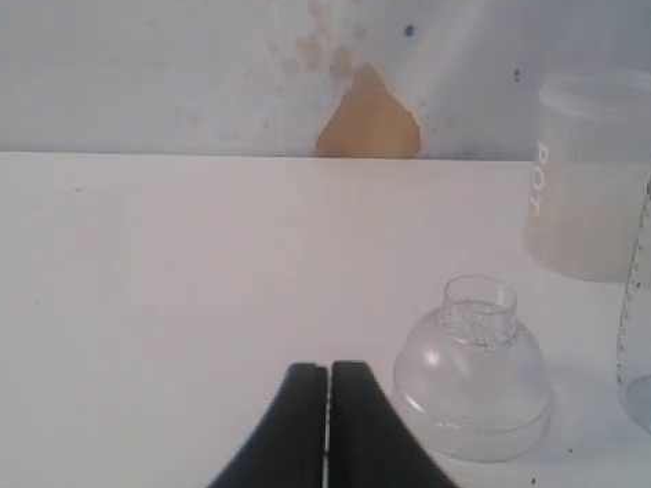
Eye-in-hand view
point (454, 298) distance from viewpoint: 15 in
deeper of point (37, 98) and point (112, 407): point (37, 98)
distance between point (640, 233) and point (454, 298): 4 in
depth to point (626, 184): 19 in
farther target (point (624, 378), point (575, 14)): point (575, 14)
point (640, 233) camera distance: 15 in
